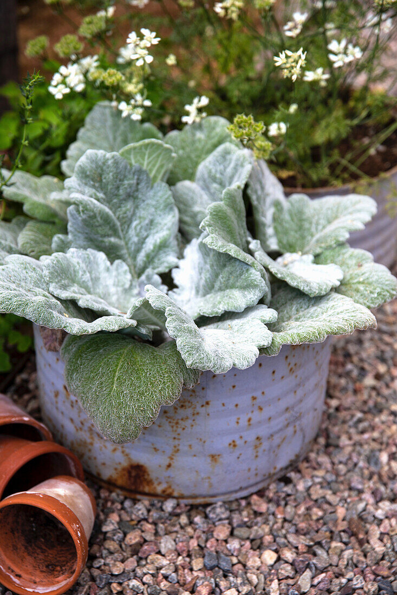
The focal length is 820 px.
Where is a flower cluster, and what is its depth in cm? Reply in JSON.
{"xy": [72, 77], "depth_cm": 89.7}
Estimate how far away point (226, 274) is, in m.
0.832
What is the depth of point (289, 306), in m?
0.847
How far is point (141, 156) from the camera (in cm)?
89.5
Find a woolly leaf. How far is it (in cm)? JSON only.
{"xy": [124, 381], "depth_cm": 75.8}
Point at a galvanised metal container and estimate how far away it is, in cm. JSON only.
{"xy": [201, 429], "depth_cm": 82.4}
